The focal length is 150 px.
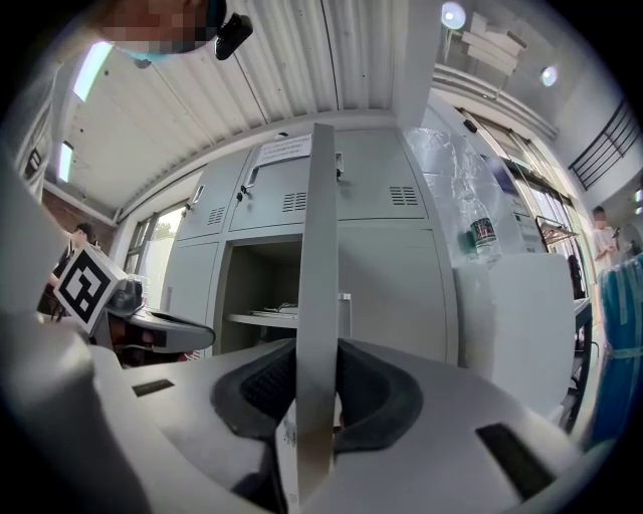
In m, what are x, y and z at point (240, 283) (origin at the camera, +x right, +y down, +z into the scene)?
(-0.254, 0.068, 0.445)

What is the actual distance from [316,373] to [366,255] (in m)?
0.270

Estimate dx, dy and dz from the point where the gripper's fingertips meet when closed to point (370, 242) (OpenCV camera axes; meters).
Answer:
(0.115, -0.096, 0.218)

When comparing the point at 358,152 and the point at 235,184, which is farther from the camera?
the point at 235,184

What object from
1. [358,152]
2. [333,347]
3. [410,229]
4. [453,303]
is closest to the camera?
[333,347]

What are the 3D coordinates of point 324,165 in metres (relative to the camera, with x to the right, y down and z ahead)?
(0.002, -0.081, 0.114)

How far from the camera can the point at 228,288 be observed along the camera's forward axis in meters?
0.395

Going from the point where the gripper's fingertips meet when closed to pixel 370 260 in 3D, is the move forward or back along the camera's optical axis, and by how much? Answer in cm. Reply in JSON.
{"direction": "forward", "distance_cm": 20.6}

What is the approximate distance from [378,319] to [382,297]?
0.145ft

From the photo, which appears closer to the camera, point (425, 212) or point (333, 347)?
point (333, 347)

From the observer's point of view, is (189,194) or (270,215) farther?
(189,194)

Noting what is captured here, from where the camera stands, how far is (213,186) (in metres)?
0.503

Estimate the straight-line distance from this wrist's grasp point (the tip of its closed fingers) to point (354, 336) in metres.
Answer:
0.201

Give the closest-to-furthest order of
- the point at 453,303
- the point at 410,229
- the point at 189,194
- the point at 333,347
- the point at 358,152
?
the point at 333,347 < the point at 453,303 < the point at 410,229 < the point at 358,152 < the point at 189,194

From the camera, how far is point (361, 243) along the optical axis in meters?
0.327

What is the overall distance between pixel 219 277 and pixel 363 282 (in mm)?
371

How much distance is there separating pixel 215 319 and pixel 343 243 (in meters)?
0.382

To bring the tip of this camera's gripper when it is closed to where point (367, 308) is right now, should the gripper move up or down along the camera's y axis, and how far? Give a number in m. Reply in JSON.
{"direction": "down", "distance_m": 0.039}

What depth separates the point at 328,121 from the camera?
1081 mm

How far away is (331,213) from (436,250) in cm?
31.4

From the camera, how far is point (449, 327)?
24.0 cm

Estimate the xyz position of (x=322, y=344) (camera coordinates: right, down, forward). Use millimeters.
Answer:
(1, 50, 85)

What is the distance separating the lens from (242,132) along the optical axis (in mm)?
1247

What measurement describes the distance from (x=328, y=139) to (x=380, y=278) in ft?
0.850

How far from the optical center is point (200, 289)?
370mm

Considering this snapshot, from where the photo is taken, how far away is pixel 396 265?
30.0 centimetres

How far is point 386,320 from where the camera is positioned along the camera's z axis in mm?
272
